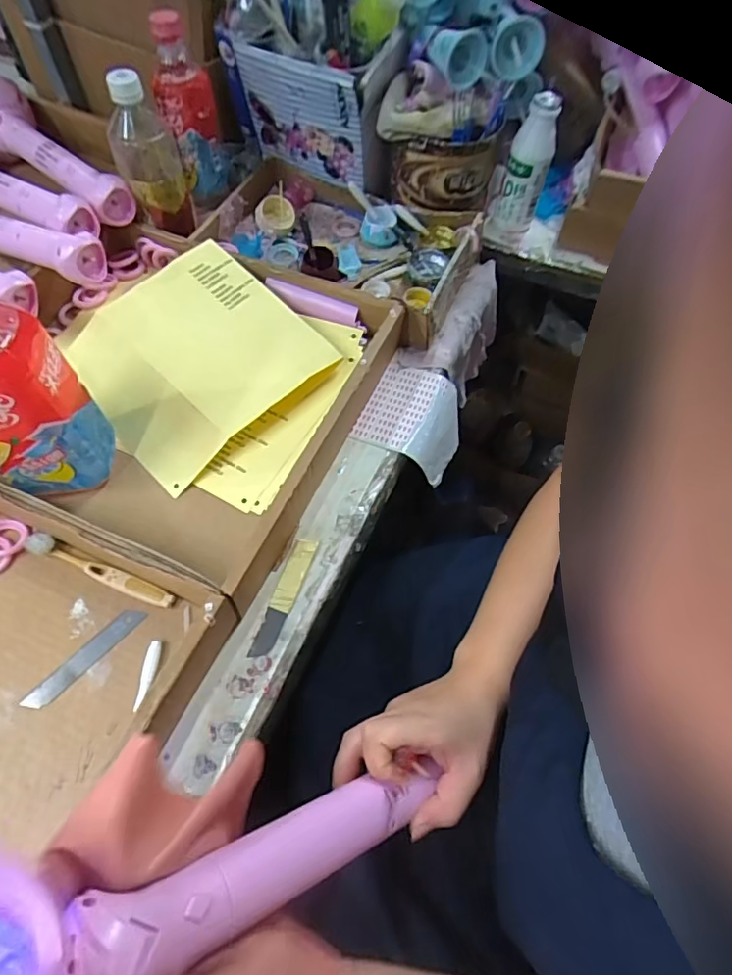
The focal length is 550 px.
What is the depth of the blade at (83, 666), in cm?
42.2
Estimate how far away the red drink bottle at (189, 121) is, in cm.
61.2
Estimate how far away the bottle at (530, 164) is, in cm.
66.4
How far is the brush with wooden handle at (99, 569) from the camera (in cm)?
45.3
